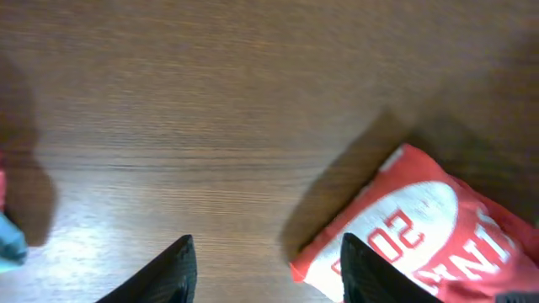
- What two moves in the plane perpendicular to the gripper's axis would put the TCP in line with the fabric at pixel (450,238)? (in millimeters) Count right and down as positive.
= [133, 73]
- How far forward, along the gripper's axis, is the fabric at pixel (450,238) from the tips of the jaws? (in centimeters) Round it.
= 8
